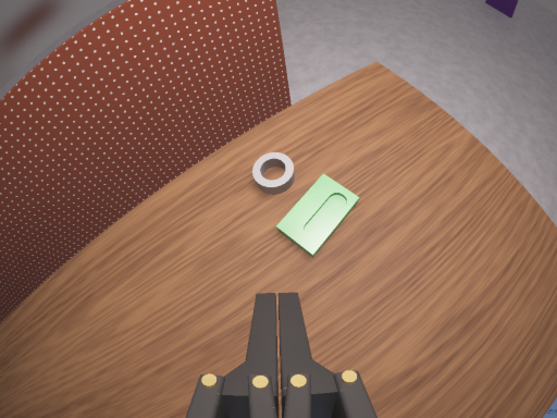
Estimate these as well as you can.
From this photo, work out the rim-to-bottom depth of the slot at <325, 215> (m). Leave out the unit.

0.006

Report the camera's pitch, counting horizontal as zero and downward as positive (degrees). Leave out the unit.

64

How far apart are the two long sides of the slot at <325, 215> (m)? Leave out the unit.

0.023

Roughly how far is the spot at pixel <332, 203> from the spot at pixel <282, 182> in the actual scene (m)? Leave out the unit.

0.064

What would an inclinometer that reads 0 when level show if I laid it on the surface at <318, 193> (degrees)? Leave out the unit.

0

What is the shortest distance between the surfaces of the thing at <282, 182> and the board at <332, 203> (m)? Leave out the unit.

0.025

